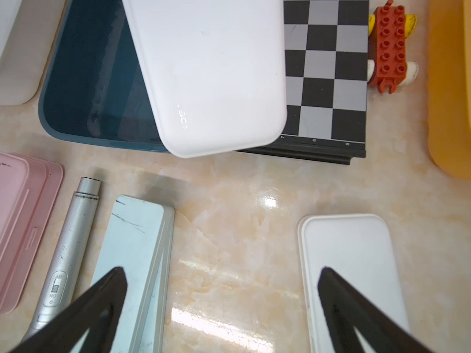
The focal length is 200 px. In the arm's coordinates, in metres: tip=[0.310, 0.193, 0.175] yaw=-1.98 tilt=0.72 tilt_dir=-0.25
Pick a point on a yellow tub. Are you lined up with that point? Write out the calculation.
Yellow tub: at (454, 83)
Going straight down, the gripper lands at: (241, 245)
Offset right in the picture: about 0.223 m
Offset up in the picture: about 0.154 m
Picture right, in the arm's axes = (cos(yaw), sin(yaw)) = (cos(-1.98), sin(-1.98)) = (-0.398, -0.917)
Picture up, in the arm's axes = (-sin(yaw), cos(yaw)) = (0.917, -0.398)
Move = offset right * picture right + offset up * picture up = 0.223 * (-0.398, -0.917) + 0.154 * (0.917, -0.398) = (0.052, -0.266) m
New position = tip + move = (0.310, 0.193) + (0.052, -0.266) = (0.362, -0.073) m
Distance to move = sqrt(0.052^2 + (-0.266)^2) = 0.271 m
Lined up (within 0.02 m)? 0.271 >= 0.02, so no
